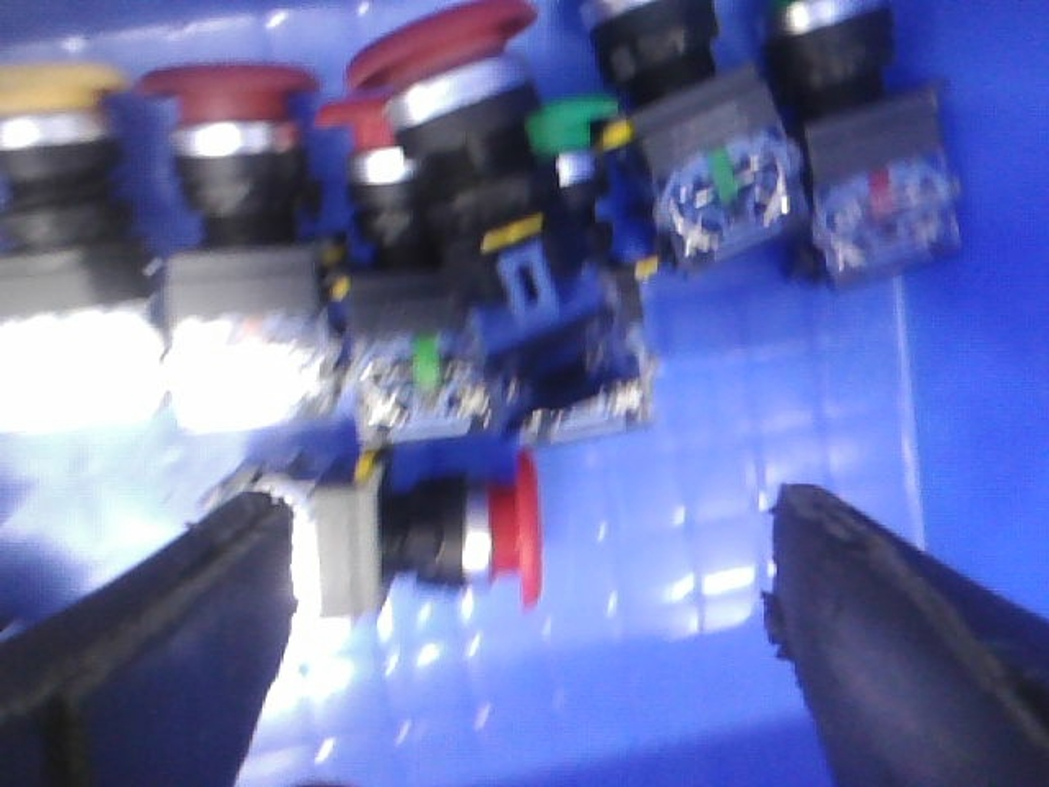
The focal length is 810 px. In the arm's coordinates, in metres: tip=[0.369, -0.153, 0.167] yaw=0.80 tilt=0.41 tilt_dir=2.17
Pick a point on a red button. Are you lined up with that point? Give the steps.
Red button: pixel (451, 532)
Spot straight below the gripper: (488, 517)
Gap right in the picture ≈ -0.009 m
Gap up in the picture ≈ -0.004 m
Picture right, in the arm's axes = (cos(yaw), sin(yaw)) = (cos(0.80), sin(0.80)) = (0.697, 0.717)
Picture up, in the arm's axes = (-sin(yaw), cos(yaw)) = (-0.717, 0.697)
Move = gap right · picture right + gap up · picture up = -0.009 · (0.697, 0.717) + (-0.004) · (-0.717, 0.697) = (-0.003, -0.009) m
Target = tip + move = (0.369, -0.153) + (-0.003, -0.009) = (0.366, -0.162) m
Distance to move = √((-0.003)² + (-0.009)²) = 0.009 m
Lined up (within 0.02 m)? 0.009 < 0.02, so yes
